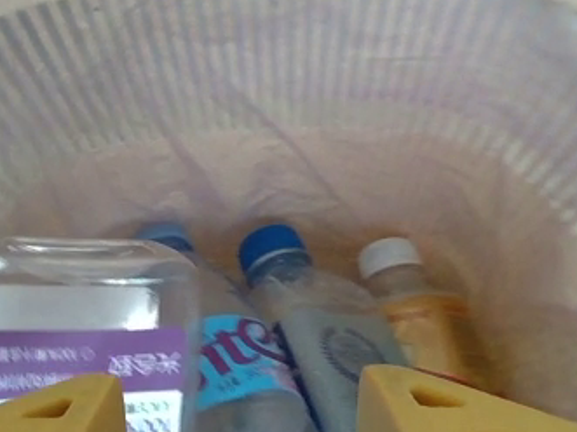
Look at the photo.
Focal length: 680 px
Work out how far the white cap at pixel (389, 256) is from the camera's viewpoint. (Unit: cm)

33.5 cm

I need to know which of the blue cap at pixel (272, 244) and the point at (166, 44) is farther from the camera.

the blue cap at pixel (272, 244)

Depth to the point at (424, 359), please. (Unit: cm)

29.7 cm

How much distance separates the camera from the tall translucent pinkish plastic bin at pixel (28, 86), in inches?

7.9 in

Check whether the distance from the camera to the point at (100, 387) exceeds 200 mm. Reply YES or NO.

NO

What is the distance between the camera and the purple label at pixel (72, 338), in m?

0.185 m

